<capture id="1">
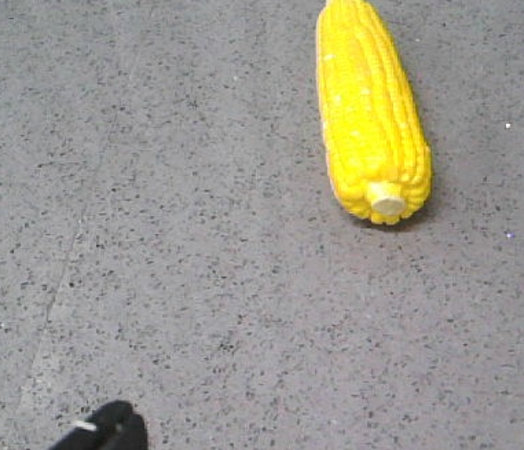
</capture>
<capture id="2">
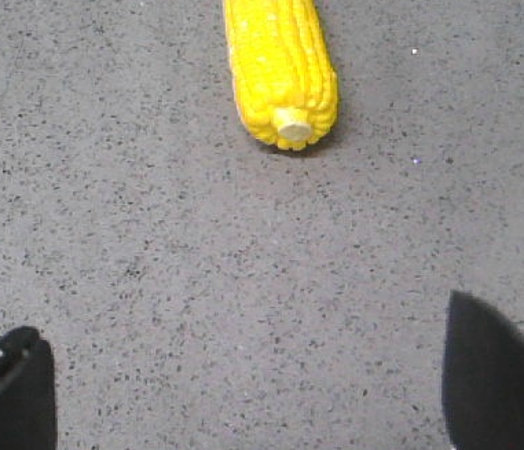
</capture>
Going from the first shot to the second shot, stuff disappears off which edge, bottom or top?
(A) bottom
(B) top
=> (B)
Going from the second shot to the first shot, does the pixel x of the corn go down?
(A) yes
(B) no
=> (B)
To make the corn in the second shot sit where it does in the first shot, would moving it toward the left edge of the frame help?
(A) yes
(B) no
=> (B)
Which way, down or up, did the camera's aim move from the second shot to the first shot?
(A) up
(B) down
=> (A)
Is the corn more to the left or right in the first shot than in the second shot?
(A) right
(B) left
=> (A)
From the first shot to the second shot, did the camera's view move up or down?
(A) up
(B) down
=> (B)
